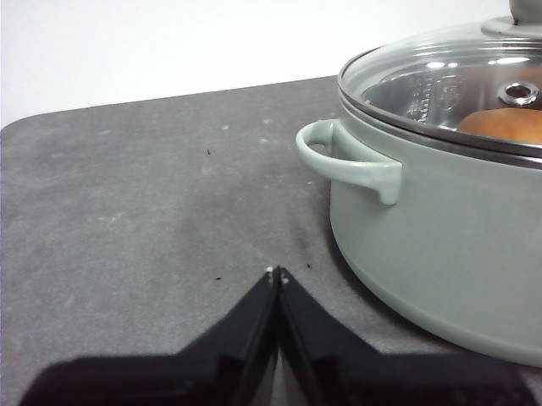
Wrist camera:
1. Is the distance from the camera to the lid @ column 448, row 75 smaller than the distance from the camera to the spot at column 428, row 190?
No.
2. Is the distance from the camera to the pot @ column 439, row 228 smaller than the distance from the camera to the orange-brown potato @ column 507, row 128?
Yes.
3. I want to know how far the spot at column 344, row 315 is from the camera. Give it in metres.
0.271 m.
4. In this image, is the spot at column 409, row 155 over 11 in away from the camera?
No.
